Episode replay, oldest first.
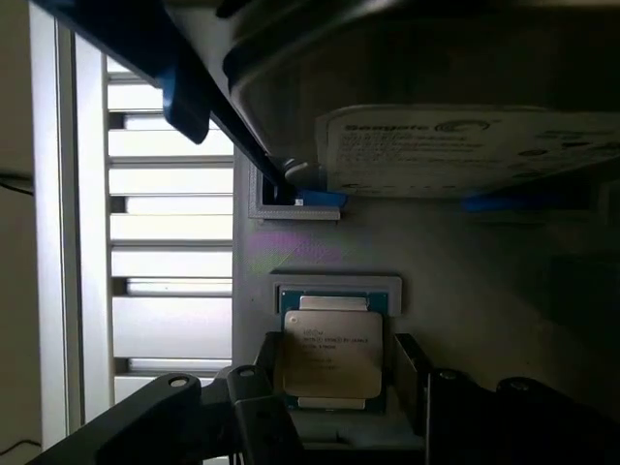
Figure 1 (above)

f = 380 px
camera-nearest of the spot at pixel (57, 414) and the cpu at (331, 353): the cpu at (331, 353)
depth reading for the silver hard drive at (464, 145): 7.1 cm
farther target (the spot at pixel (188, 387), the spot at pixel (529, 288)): the spot at pixel (529, 288)
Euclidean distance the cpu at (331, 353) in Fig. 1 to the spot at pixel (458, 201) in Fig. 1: 8.5 cm
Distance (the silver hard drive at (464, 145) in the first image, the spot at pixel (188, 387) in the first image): 8.6 cm
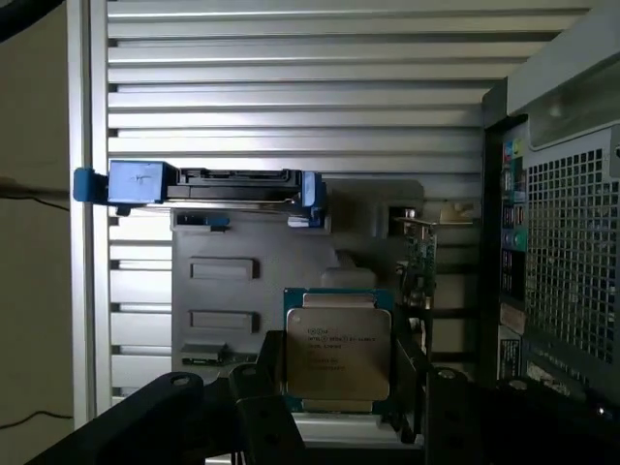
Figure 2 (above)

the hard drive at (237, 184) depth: 18.2 cm
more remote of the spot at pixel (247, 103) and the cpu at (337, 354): the spot at pixel (247, 103)
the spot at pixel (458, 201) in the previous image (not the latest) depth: 16.5 cm
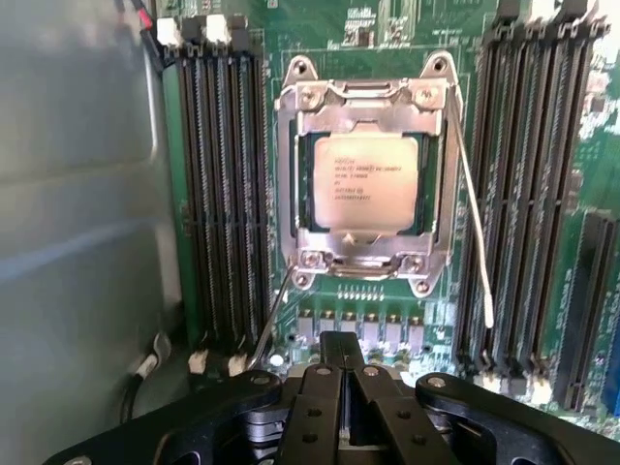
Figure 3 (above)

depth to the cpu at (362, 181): 15.9 cm
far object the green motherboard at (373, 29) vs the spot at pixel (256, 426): the green motherboard at (373, 29)
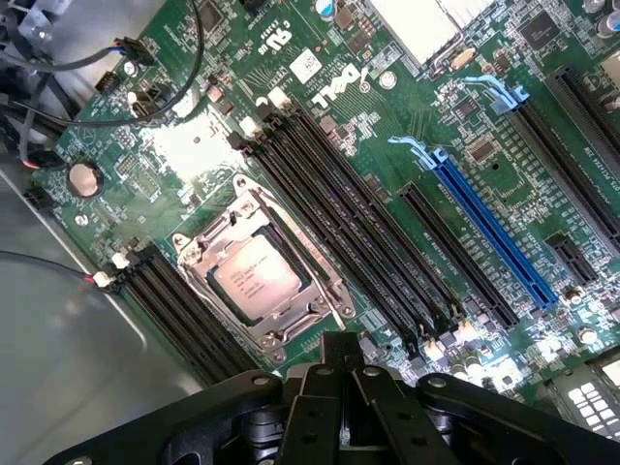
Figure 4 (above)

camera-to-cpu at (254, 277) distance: 21.9 cm
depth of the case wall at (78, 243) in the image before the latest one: 13.1 cm
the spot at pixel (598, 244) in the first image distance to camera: 16.6 cm
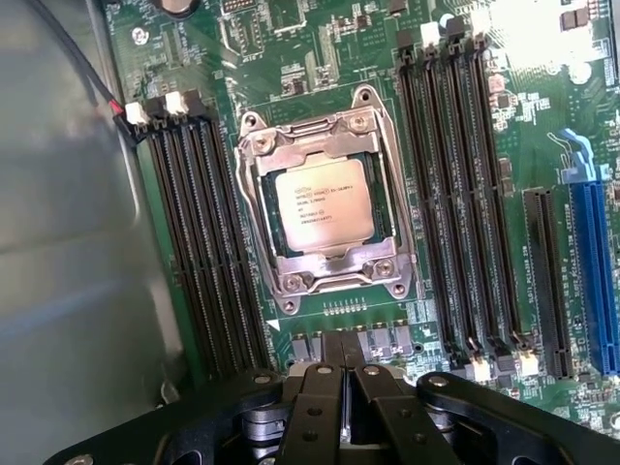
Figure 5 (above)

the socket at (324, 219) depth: 18.1 cm
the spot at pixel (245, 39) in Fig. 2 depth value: 33.4 cm
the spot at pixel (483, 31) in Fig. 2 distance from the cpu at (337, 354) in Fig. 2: 31.4 cm
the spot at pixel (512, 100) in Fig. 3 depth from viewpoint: 14.6 cm
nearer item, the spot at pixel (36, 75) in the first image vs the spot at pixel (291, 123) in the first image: the spot at pixel (291, 123) in the first image
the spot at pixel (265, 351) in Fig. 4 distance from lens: 23.7 cm
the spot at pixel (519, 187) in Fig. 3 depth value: 15.3 cm
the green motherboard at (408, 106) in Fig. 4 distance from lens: 18.5 cm
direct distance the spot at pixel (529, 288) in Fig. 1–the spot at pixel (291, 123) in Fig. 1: 15.4 cm
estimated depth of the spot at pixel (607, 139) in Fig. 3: 14.7 cm
